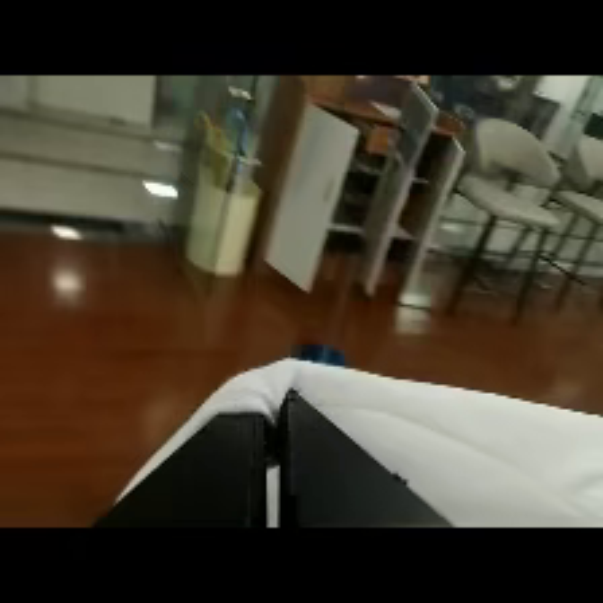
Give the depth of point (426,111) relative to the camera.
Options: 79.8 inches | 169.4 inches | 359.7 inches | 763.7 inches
79.8 inches
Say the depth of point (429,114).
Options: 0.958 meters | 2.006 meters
2.006 meters
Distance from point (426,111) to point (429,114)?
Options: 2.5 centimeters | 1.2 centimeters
2.5 centimeters
